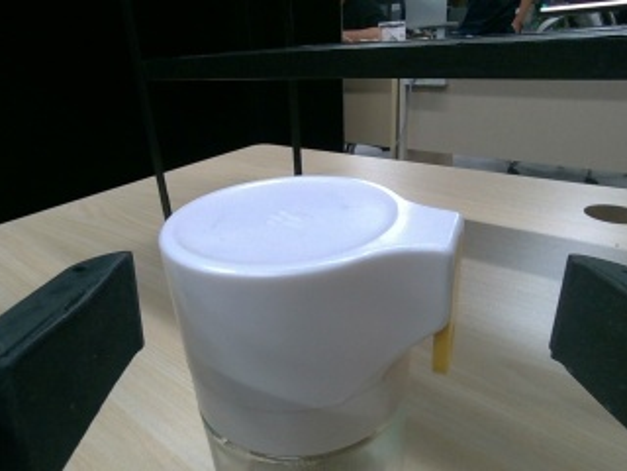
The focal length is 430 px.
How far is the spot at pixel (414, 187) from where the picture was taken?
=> 57.4 cm
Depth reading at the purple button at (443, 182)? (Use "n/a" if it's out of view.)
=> n/a
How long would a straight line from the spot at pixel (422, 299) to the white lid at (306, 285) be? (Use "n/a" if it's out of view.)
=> 2.5 cm
